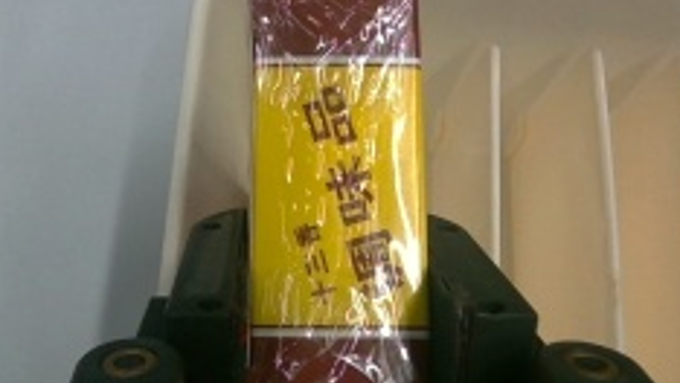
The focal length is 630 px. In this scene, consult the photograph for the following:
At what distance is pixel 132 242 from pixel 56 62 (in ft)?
0.255

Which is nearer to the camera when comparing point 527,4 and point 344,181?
point 344,181

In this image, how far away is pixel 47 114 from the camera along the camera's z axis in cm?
22.2

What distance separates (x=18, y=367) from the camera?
19.2 centimetres

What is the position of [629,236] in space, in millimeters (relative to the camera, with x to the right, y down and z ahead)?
(90, 15, 209)

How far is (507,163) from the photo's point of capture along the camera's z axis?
213 mm

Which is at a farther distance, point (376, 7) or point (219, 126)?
point (219, 126)

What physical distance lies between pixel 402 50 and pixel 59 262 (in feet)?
0.547

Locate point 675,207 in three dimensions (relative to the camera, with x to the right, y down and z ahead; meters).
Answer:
(0.102, 0.006, 0.207)

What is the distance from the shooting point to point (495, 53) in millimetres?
173

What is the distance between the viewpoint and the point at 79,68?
0.229m

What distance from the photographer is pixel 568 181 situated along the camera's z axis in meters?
0.206

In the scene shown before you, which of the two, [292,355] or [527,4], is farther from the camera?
[527,4]

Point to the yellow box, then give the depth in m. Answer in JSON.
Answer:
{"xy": [332, 198], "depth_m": 0.076}

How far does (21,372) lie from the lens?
0.191m

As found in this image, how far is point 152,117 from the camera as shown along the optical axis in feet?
0.736

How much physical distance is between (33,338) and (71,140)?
0.071 meters

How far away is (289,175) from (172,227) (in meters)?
0.039
